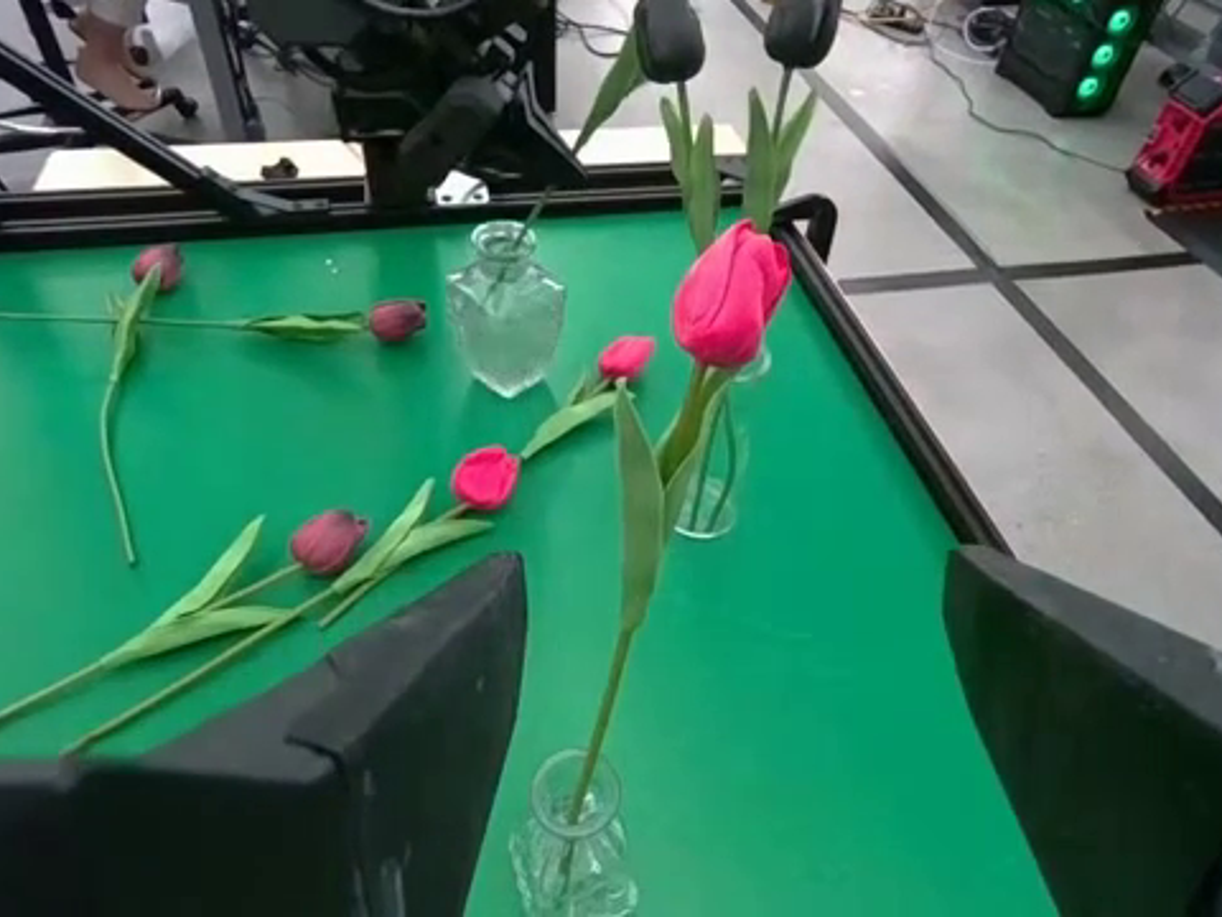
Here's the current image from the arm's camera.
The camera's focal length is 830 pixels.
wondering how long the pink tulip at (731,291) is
That's around 43 mm.
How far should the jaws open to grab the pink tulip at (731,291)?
Somewhere near 29 mm.
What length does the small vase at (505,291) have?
128 mm, roughly.
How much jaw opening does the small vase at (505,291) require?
My estimate is 81 mm.
